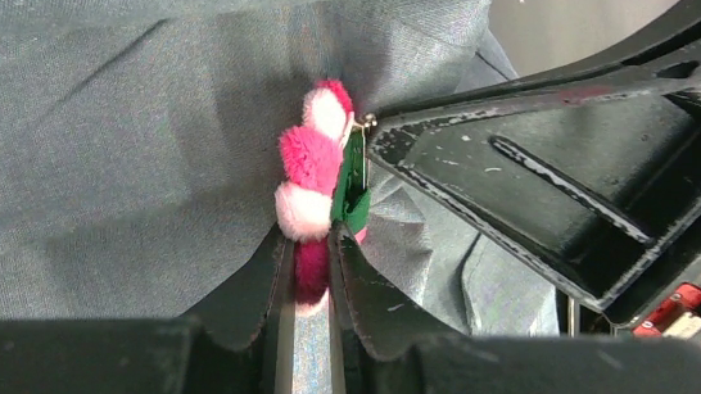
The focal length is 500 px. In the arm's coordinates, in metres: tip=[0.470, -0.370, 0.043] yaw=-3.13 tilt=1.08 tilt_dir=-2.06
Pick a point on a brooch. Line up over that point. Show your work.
Brooch: pixel (312, 162)
Where the gripper would land: (280, 229)
Offset right in the image ≈ -0.016 m, after correcting for the viewing angle (in raw pixels, the point is right of the landing spot)
Offset up in the image ≈ 0.020 m
Image right, in the arm's axes = (cos(yaw), sin(yaw)) = (cos(-3.13), sin(-3.13)) = (-1.000, -0.012)
Image up, in the arm's axes = (-sin(yaw), cos(yaw)) = (0.012, -1.000)
Move = offset right * image right + offset up * image up = -0.016 * (-1.000, -0.012) + 0.020 * (0.012, -1.000) = (0.016, -0.020) m
Target = tip + move = (0.470, -0.370) + (0.016, -0.020) = (0.486, -0.390) m
Length of the move = sqrt(0.016^2 + (-0.020)^2) = 0.026 m
Lined up already (within 0.02 m)? 0.026 >= 0.02, so no
